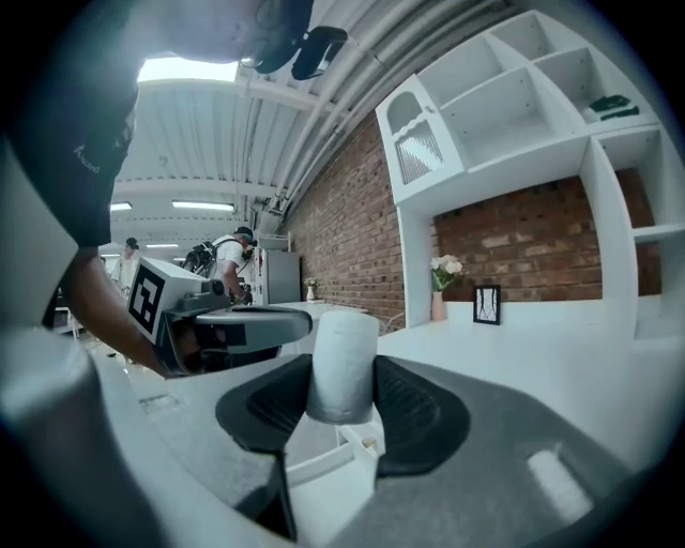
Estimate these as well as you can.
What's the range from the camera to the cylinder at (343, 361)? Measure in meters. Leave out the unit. 0.089
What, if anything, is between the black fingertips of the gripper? A white cylindrical object
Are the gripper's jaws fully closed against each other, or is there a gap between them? There is a gap between them
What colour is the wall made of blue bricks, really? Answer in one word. Brown
